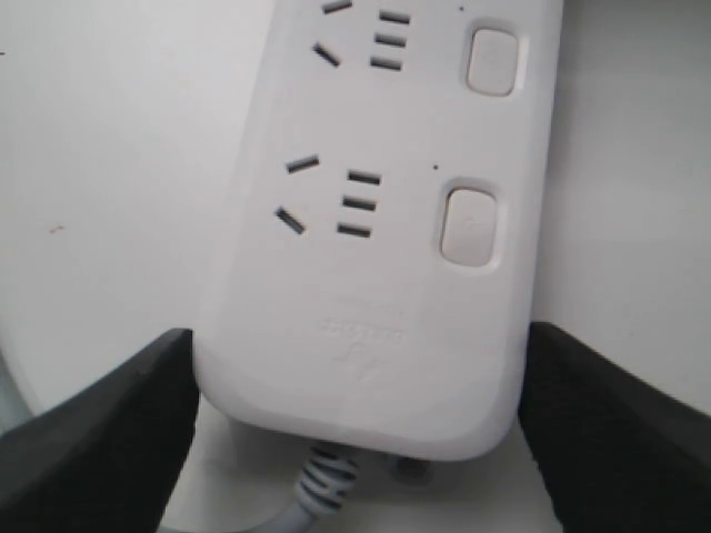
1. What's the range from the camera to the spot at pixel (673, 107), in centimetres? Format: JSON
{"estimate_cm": 16}
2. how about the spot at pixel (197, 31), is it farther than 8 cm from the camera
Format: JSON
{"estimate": true}
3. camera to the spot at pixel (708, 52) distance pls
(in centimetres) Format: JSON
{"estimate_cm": 17}
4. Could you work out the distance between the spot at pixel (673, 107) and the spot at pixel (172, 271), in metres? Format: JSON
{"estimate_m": 0.15}
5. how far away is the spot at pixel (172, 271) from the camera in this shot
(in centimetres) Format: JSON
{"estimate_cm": 15}
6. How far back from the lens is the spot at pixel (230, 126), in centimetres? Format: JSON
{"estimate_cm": 16}
